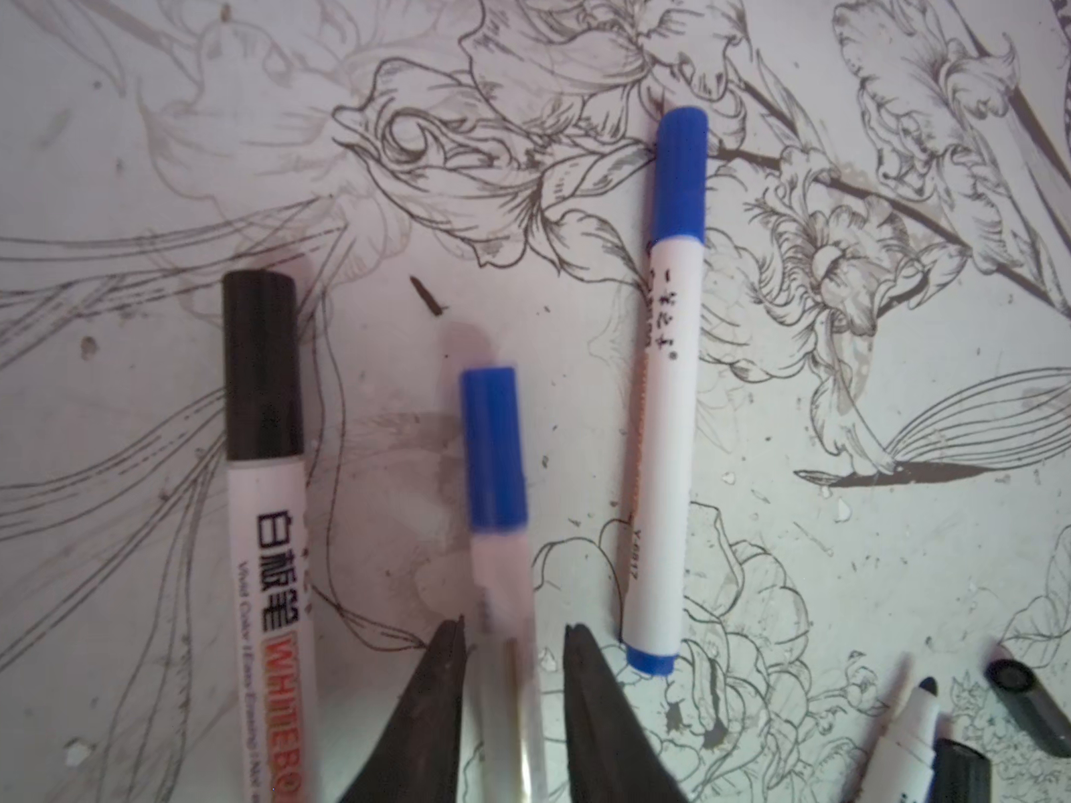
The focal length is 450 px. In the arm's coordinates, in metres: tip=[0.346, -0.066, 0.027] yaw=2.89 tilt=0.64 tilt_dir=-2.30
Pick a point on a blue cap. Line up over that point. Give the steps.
Blue cap: pixel (683, 126)
Where the gripper would land: (501, 643)
Offset right in the image: about 0.049 m
Offset up in the image: about 0.119 m
Image right, in the arm's axes = (cos(yaw), sin(yaw)) = (cos(2.89), sin(2.89)) = (-0.969, 0.249)
Image up, in the arm's axes = (-sin(yaw), cos(yaw)) = (-0.249, -0.969)
Move = offset right * image right + offset up * image up = 0.049 * (-0.969, 0.249) + 0.119 * (-0.249, -0.969) = (-0.077, -0.103) m
Goal = tip + move = (0.346, -0.066) + (-0.077, -0.103) = (0.269, -0.169) m
Length of the move = sqrt((-0.077)^2 + (-0.103)^2) = 0.129 m
Already lined up (within 0.02 m)? 0.129 >= 0.02, so no
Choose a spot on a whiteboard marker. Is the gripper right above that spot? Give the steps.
Whiteboard marker: pixel (674, 302)
Where the gripper would land: (501, 643)
Offset right in the image: about 0.045 m
Offset up in the image: about 0.075 m
Image right, in the arm's axes = (cos(yaw), sin(yaw)) = (cos(2.89), sin(2.89)) = (-0.969, 0.249)
Image up, in the arm's axes = (-sin(yaw), cos(yaw)) = (-0.249, -0.969)
Move = offset right * image right + offset up * image up = 0.045 * (-0.969, 0.249) + 0.075 * (-0.249, -0.969) = (-0.062, -0.061) m
Goal = tip + move = (0.346, -0.066) + (-0.062, -0.061) = (0.284, -0.127) m
Length of the move = sqrt((-0.062)^2 + (-0.061)^2) = 0.087 m
Lined up (within 0.02 m)? 0.087 >= 0.02, so no
